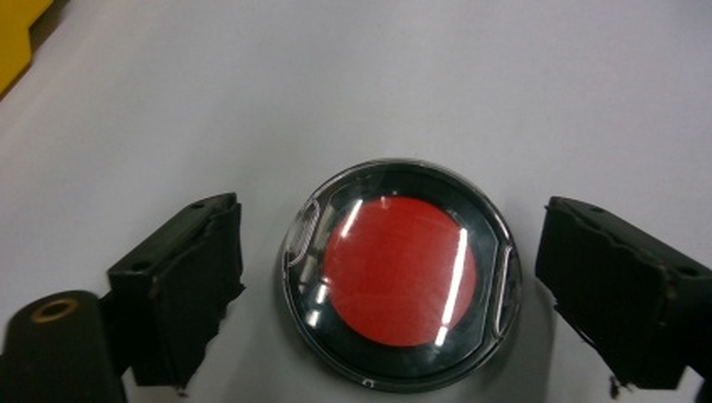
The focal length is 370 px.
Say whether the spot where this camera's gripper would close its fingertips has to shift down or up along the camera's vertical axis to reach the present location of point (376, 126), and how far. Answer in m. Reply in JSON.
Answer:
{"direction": "up", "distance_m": 0.033}

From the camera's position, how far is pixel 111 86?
13.3cm

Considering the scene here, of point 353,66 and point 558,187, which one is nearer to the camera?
point 558,187

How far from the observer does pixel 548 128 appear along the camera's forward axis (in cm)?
12.3

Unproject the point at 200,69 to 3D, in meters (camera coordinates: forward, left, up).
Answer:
(0.136, 0.058, 0.050)

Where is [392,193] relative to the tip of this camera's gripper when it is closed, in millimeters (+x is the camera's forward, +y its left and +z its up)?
(-9, -1, 10)

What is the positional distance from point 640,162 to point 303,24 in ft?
0.427

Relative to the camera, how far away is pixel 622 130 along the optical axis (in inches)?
4.80

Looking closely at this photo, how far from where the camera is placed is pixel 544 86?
130 mm

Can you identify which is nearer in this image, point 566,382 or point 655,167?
point 566,382

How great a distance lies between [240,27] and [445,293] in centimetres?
12.7

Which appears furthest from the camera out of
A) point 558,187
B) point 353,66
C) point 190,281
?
point 353,66

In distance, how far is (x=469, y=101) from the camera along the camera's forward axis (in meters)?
0.128

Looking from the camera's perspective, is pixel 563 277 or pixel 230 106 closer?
pixel 563 277

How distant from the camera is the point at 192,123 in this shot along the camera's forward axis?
126mm

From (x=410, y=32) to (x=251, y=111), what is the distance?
6.9 cm

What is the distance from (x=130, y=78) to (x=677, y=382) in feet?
0.574

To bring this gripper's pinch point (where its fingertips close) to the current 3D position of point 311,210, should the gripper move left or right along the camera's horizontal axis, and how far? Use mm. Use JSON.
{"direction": "left", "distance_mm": 22}

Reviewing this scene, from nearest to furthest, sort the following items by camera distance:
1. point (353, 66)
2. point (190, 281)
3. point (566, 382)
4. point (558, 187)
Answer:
point (190, 281) → point (566, 382) → point (558, 187) → point (353, 66)

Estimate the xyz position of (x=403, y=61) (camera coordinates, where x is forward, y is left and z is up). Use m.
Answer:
(0.136, -0.018, 0.053)

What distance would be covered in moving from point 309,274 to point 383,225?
24 millimetres

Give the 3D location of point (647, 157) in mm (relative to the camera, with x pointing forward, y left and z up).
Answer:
(118, -95, 15)

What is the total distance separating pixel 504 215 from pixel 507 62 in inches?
2.45

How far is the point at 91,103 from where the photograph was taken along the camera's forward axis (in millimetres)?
130

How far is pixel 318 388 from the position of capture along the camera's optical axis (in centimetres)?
9.2

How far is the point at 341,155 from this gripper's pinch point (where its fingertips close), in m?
0.027

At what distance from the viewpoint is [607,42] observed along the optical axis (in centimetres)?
13.8
